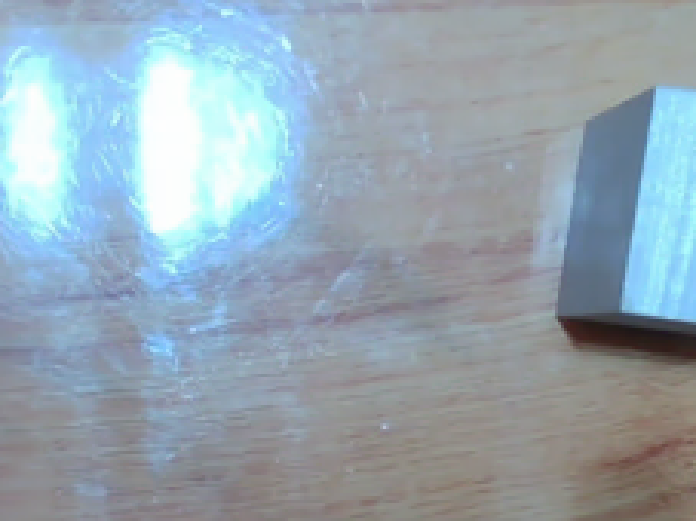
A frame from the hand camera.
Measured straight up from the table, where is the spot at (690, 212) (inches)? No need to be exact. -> 2
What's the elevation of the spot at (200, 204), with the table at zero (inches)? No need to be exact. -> 0
